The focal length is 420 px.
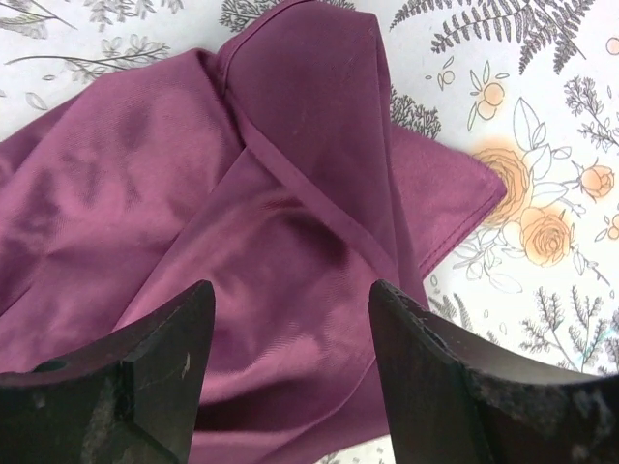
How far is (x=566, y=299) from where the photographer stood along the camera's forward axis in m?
0.222

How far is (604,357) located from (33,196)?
291 mm

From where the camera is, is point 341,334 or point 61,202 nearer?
point 61,202

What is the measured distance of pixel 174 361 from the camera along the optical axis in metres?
0.099

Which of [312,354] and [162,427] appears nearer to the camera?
[162,427]

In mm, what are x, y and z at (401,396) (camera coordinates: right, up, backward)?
(23, -41, -105)

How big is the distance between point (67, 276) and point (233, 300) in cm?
6.9

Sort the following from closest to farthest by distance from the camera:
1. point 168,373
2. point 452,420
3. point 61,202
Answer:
point 452,420 < point 168,373 < point 61,202

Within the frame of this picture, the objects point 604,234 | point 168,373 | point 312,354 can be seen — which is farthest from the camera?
point 604,234

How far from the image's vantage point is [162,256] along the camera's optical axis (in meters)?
0.179

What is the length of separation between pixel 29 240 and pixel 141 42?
94 millimetres

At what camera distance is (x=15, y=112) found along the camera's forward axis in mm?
168

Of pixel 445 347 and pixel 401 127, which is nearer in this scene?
pixel 445 347

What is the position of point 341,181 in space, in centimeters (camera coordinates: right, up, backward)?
(1.3, 2.0, -16.9)

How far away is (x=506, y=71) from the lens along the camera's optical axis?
0.201 m

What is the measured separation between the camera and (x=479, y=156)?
0.671 feet

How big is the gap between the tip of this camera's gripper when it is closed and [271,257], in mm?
33

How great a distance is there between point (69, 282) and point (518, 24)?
0.761 ft

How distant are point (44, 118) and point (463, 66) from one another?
0.186 metres

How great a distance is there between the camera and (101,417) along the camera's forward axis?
6.2 centimetres

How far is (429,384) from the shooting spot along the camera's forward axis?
0.084 m

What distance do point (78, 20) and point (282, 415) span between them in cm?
18.9

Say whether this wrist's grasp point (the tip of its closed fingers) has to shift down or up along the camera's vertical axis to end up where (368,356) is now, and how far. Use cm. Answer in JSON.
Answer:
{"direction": "down", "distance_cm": 3.8}

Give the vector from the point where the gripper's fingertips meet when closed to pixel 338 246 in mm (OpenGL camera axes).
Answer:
(19, 14, -33)

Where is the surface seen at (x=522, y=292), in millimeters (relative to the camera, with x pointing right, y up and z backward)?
(109, -31, -217)

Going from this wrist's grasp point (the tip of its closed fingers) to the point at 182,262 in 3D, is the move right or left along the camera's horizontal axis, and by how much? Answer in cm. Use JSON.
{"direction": "left", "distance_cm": 4.5}

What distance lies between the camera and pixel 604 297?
22.6 centimetres
